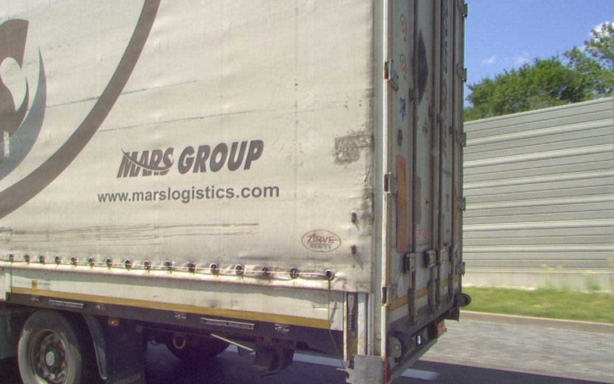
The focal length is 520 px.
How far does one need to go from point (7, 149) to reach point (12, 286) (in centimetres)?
122

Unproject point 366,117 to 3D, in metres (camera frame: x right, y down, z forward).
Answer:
(0.32, -0.40, 3.01)

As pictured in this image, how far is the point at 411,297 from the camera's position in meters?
2.82

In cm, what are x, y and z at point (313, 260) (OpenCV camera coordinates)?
(4, 39, 308)

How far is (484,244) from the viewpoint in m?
3.96

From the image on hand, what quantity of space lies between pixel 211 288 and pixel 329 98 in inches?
55.0

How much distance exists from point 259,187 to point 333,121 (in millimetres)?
606

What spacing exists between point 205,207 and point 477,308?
6.56 ft

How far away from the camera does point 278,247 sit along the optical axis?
10.5 feet

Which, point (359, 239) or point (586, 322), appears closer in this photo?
point (359, 239)

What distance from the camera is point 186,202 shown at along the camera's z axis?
349 cm

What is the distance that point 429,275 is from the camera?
111 inches

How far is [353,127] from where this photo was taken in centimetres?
304

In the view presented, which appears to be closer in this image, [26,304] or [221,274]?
[221,274]

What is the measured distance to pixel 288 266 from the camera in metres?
3.16

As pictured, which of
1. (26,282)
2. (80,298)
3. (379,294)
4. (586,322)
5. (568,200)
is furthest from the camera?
(568,200)

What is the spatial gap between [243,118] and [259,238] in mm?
753

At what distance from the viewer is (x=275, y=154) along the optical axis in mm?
3214

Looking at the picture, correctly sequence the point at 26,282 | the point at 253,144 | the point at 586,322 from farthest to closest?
the point at 586,322
the point at 26,282
the point at 253,144

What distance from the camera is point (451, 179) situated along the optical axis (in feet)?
8.59

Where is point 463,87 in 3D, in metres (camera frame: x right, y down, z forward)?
(0.91, -0.58, 3.24)

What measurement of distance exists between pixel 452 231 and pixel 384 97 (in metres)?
0.81
